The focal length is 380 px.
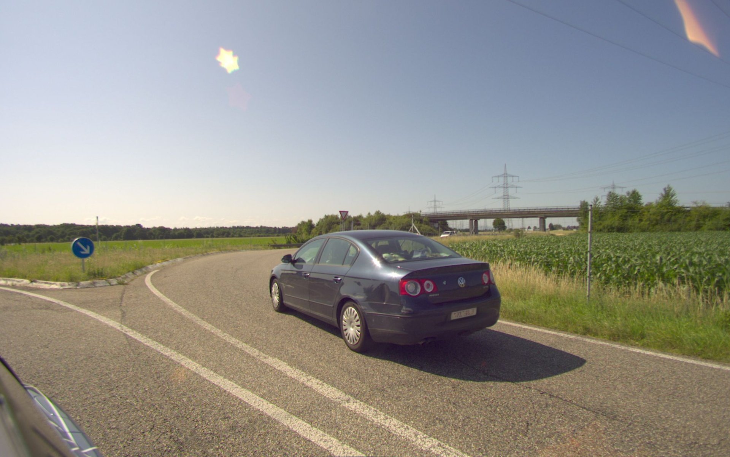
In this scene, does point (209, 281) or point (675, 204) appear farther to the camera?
point (675, 204)

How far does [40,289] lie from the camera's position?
9.74 m

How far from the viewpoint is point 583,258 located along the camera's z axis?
12967 millimetres

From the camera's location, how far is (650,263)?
11.3 m

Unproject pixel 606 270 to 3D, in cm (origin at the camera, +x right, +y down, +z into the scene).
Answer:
(726, 125, 1114)

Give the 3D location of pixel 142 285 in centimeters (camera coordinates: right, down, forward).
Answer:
(-615, 159, 1075)

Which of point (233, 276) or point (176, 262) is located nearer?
point (233, 276)

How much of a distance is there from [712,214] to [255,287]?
96.4 meters

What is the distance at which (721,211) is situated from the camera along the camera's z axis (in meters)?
73.4

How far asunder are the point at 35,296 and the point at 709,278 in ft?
51.4

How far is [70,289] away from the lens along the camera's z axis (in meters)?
9.71

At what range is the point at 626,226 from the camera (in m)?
79.1

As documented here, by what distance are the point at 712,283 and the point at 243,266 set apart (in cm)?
1529

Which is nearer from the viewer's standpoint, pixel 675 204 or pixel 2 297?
pixel 2 297

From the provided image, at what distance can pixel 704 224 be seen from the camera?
245ft

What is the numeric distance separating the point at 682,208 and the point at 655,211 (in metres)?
5.12

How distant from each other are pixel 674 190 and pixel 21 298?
10313cm

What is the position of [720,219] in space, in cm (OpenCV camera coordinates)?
(6930, -145, 7278)

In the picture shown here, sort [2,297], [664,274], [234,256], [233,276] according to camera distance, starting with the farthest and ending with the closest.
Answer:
[234,256]
[233,276]
[664,274]
[2,297]

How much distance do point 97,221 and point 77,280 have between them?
1707 cm

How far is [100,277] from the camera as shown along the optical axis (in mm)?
10501

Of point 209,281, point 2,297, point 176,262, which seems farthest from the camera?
point 176,262

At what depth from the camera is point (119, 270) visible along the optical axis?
1195 cm
